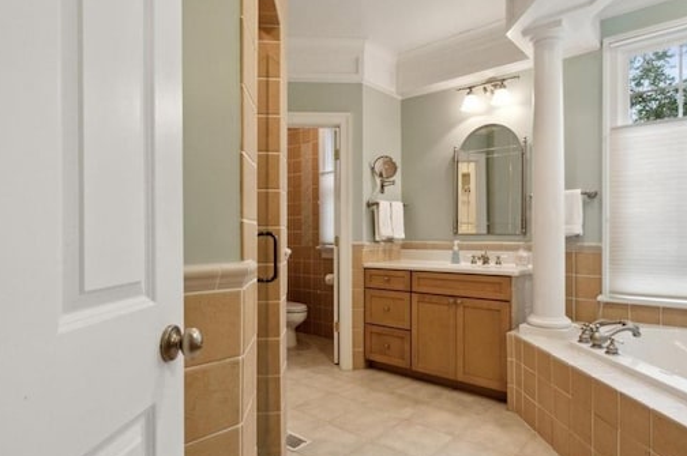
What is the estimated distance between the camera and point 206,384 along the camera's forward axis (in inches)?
35.5

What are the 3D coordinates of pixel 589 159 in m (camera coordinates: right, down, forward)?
(1.68, -0.46, 2.61)

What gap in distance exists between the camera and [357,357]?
10.4 ft

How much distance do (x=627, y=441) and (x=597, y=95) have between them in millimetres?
2164

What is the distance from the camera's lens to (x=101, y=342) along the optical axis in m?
0.53

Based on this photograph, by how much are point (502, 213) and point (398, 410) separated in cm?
173

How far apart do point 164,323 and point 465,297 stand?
7.54ft

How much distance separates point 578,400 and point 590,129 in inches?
71.3

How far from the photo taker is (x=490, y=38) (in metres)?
3.00

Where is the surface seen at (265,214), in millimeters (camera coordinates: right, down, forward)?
(-339, -57, 1747)

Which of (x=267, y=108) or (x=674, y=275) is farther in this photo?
(x=674, y=275)

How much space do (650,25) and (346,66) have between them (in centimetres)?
206

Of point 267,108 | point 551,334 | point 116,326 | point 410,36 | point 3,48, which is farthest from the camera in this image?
point 410,36

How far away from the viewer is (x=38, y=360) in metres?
0.43

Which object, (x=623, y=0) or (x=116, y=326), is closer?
(x=116, y=326)

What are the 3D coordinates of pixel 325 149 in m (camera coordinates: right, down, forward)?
(-0.19, -0.86, 4.35)

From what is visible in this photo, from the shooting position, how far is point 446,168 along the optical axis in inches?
135

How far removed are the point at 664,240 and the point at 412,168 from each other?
1936 millimetres

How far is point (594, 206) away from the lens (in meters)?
2.58

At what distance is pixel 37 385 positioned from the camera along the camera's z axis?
426 millimetres

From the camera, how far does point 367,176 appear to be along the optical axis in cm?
333

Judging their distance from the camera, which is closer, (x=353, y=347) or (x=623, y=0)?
(x=623, y=0)

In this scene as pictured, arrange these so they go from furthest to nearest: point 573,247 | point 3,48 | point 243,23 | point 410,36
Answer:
point 410,36 > point 573,247 > point 243,23 > point 3,48
